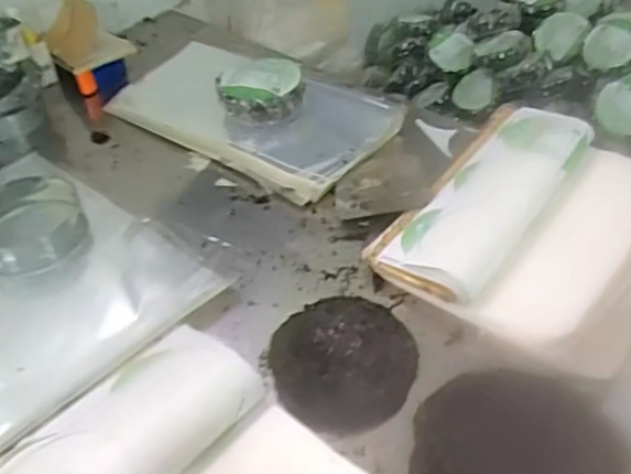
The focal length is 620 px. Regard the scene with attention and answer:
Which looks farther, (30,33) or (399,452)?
(30,33)

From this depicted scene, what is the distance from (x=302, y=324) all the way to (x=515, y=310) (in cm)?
30.0

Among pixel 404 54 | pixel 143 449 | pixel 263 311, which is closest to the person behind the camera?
pixel 143 449

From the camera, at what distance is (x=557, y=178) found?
101.4 centimetres

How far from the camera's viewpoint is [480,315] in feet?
2.838

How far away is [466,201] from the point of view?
0.970 m

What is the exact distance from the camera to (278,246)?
1.014 metres

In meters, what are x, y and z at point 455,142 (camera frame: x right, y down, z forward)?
(0.278, -0.187, 1.229)

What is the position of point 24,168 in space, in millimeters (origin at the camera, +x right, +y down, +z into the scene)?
(-582, -138, 1266)

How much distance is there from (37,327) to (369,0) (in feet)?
6.273

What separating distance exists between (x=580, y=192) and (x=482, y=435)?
572 millimetres

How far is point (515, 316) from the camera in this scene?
86.1 cm

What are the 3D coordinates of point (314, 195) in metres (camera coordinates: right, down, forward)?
(-0.002, -0.071, 1.074)

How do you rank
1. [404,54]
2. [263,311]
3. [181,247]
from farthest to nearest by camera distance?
[404,54] → [181,247] → [263,311]

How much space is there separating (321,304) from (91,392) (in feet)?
1.071

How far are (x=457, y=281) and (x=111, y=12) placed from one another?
1192mm

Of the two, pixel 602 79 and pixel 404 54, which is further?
pixel 404 54

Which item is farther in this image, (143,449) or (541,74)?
(541,74)

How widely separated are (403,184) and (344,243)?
142 millimetres

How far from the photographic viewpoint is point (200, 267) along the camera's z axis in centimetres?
97.3

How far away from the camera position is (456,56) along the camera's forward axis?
2.028 meters

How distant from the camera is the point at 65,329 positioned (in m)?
0.955

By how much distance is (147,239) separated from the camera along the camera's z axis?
103.2cm
